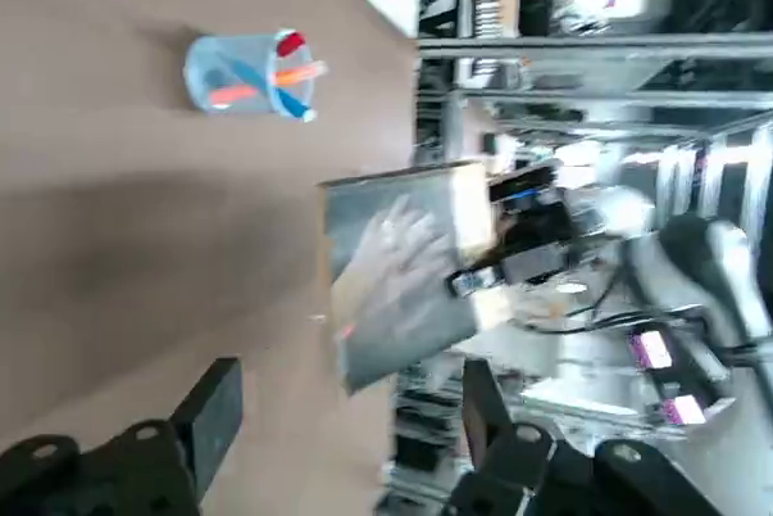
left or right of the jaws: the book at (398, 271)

right

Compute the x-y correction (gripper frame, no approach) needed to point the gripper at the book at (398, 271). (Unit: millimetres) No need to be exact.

right: 18, down: 35

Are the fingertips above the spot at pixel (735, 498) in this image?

yes

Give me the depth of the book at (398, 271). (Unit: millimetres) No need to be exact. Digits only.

441

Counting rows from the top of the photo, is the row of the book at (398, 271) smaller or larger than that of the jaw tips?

smaller

